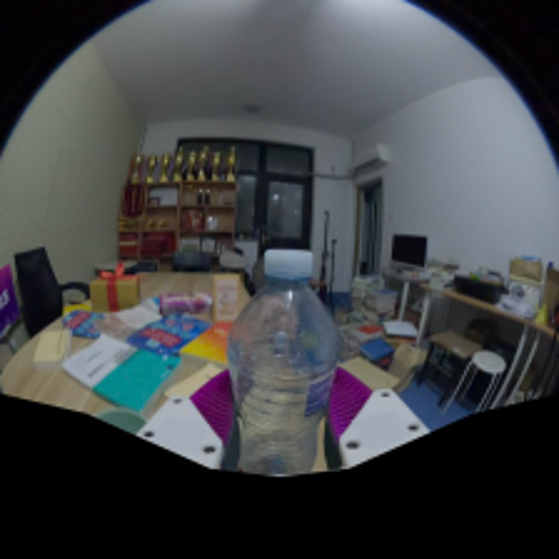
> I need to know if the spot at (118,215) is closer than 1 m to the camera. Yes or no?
no
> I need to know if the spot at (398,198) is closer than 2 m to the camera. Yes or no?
no
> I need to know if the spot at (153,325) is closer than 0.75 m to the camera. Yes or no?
yes
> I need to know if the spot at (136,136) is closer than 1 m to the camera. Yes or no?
no
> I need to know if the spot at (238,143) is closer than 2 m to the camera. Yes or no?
no
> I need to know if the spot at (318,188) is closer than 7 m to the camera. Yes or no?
yes
